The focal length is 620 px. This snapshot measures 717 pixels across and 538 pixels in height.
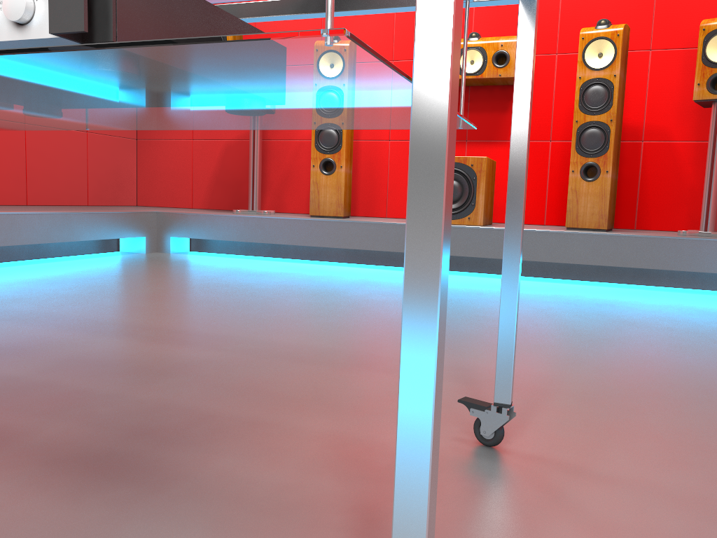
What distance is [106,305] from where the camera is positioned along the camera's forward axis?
1991 millimetres

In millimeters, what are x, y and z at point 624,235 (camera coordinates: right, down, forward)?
(1228, -153, 2861)

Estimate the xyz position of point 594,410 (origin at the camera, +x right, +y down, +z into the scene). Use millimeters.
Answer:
(430, 258, 1132)

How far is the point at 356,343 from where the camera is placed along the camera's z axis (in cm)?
159

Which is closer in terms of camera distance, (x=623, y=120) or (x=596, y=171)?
(x=596, y=171)

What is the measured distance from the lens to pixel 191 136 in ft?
14.9

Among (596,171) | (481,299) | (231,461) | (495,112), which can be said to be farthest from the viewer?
(495,112)

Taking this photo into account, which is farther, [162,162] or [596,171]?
[162,162]

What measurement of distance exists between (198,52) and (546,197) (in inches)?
137

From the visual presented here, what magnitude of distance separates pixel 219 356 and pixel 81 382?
31cm

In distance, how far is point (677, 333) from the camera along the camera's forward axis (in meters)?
1.88

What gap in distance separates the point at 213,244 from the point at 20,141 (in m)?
1.29

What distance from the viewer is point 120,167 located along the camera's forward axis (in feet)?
14.9

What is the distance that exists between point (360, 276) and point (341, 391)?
5.91 feet

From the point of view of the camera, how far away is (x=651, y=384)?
131 centimetres

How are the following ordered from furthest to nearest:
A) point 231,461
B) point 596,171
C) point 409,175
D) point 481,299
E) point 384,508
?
point 596,171, point 481,299, point 231,461, point 384,508, point 409,175

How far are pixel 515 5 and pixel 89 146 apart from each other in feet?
9.60

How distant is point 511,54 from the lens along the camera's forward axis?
11.5ft

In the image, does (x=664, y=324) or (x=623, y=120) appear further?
(x=623, y=120)

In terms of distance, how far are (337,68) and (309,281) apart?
7.27 ft

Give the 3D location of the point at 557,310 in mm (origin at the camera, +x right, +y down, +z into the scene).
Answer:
(705, 148, 2205)

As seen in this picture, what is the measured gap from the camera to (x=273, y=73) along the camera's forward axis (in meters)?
0.55

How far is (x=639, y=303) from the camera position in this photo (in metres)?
2.44
